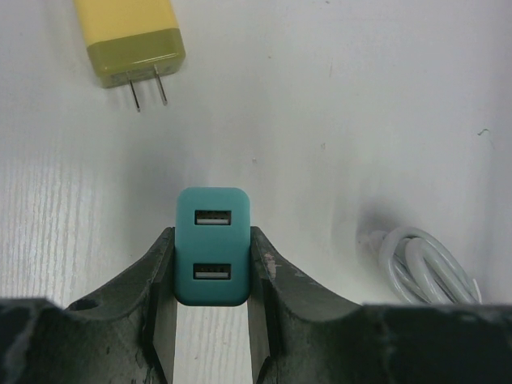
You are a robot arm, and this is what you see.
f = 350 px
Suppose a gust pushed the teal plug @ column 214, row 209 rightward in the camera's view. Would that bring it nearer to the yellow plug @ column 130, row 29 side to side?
no

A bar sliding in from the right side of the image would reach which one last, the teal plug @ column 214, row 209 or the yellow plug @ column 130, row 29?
the yellow plug

